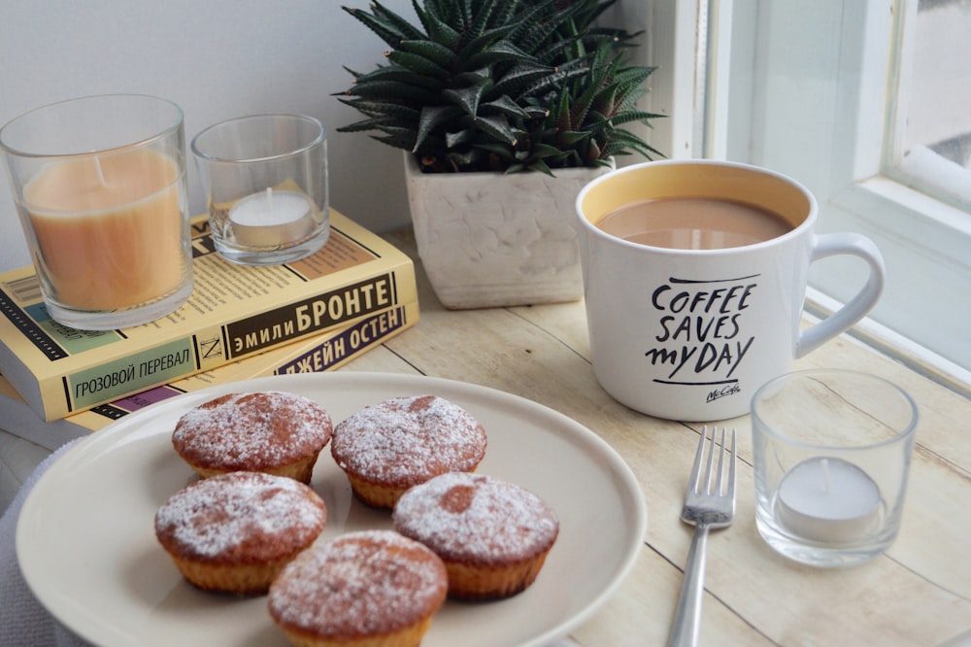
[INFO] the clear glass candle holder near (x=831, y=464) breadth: 2.2 inches
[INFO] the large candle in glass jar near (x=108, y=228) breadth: 2.7 inches
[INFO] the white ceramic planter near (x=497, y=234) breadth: 3.1 inches
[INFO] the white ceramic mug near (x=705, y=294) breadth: 4.8 inches
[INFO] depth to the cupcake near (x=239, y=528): 21.6 inches
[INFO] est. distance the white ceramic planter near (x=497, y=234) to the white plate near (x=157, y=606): 10.2 inches
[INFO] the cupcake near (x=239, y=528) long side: 2.4 inches
